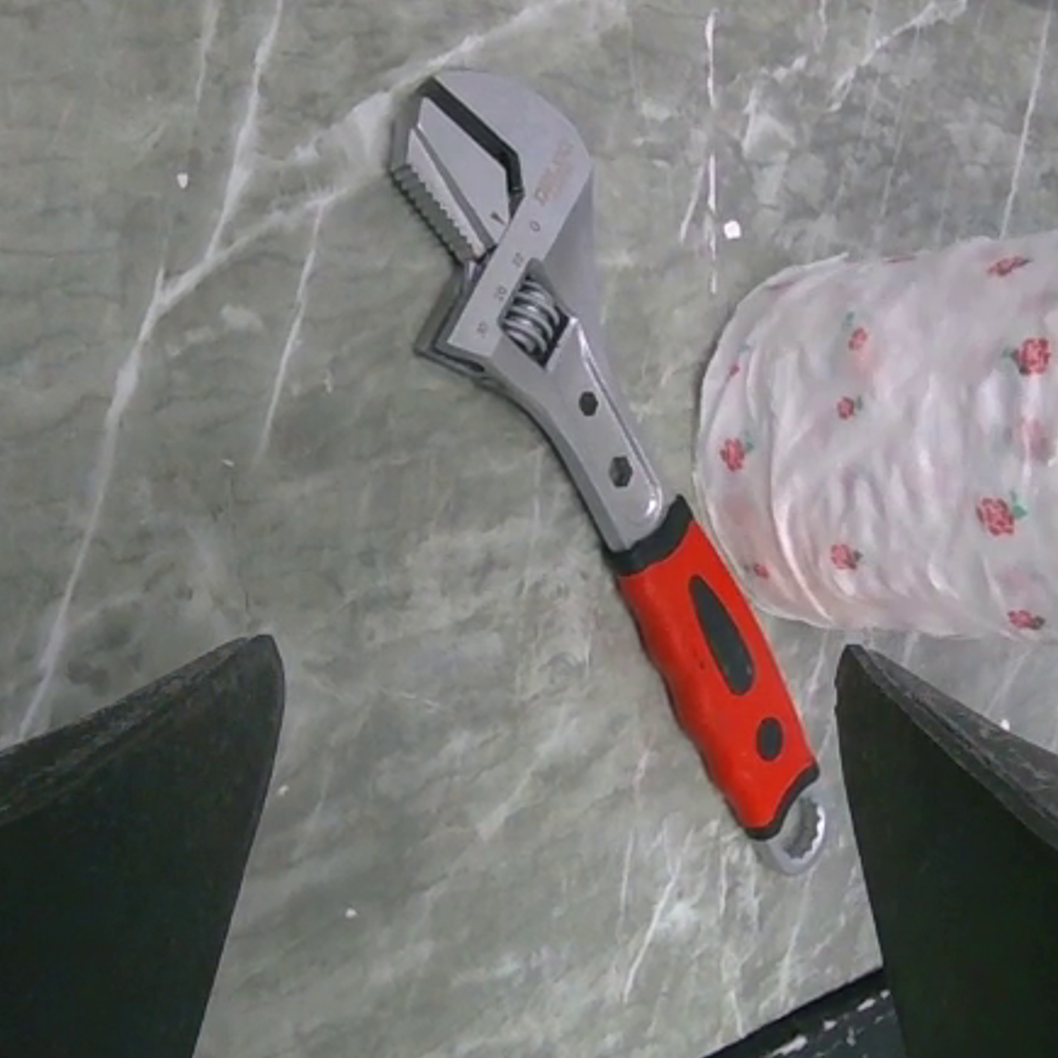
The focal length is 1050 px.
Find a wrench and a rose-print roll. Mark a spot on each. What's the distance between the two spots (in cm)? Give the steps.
Wrench: at (490, 152), depth ≈ 24.4 cm
Rose-print roll: at (969, 460), depth ≈ 24.2 cm
Gap across the image ≈ 13.2 cm
Depth gap = 24.4 − 24.2 = 0.2 cm
Distance = √(gap across the image² + depth gap²) = √(13.2² + 0.2²) = 13.2 cm
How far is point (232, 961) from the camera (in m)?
0.227
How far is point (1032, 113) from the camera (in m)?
0.433
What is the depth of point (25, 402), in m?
0.196
